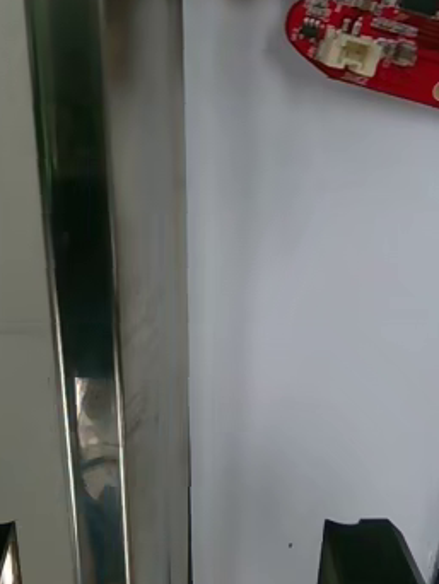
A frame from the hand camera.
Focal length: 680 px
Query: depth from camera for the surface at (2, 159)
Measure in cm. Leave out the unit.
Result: 13.2
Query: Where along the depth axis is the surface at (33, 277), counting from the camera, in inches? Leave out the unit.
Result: 5.6
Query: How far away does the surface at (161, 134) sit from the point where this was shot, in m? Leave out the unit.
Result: 0.115
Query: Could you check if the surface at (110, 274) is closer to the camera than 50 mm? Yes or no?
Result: no
